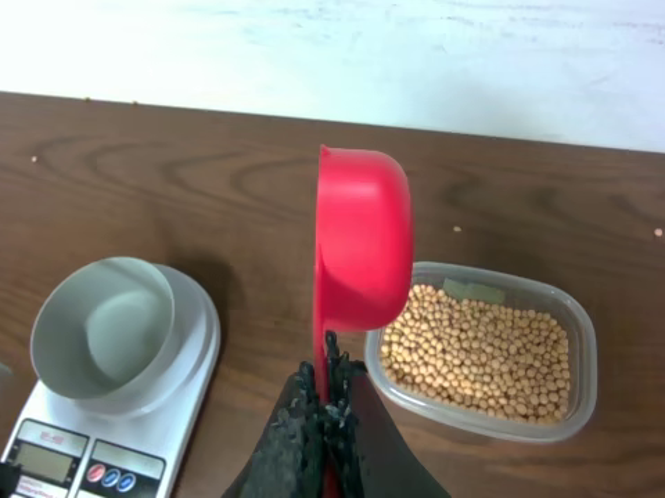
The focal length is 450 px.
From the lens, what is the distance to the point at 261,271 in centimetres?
45.9

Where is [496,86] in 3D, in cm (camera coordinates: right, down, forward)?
(16.9, -16.8, 46.9)

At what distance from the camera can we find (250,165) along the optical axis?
52.9 cm

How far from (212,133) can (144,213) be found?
0.440 feet

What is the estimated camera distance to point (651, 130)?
481 mm

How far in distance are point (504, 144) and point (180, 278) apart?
1.261 ft

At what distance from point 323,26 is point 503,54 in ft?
0.583

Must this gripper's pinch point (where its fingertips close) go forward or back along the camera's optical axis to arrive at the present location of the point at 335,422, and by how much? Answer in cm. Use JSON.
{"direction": "back", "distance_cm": 1.9}

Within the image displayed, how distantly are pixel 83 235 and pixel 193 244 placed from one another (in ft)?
0.439

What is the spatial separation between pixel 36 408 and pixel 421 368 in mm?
334

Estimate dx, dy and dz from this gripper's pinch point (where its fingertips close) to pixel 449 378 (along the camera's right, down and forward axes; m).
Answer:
(0.091, 0.062, 0.244)

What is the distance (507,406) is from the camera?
330mm

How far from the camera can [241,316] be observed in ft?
1.430

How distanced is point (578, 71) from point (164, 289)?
1.437 ft

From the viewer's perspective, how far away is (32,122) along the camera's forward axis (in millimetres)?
602

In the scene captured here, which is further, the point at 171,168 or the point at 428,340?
the point at 171,168

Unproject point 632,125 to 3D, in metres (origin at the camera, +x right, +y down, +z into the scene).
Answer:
(0.313, -0.130, 0.479)

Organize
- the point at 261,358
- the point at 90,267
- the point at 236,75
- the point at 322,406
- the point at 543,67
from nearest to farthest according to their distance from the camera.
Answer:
the point at 322,406, the point at 90,267, the point at 261,358, the point at 543,67, the point at 236,75

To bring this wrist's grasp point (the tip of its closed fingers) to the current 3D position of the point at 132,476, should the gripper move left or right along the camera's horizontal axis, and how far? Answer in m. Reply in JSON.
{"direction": "left", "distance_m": 0.157}

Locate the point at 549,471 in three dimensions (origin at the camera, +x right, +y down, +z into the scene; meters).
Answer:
(0.169, 0.174, 0.356)

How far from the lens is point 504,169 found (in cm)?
50.4

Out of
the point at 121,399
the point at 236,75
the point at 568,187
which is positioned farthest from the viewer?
the point at 236,75

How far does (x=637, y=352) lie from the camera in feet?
1.305

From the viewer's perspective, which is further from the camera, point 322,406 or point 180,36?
point 180,36

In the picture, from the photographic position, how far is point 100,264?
375 millimetres

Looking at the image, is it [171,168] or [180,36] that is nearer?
[180,36]

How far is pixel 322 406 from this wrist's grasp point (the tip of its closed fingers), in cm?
1.3
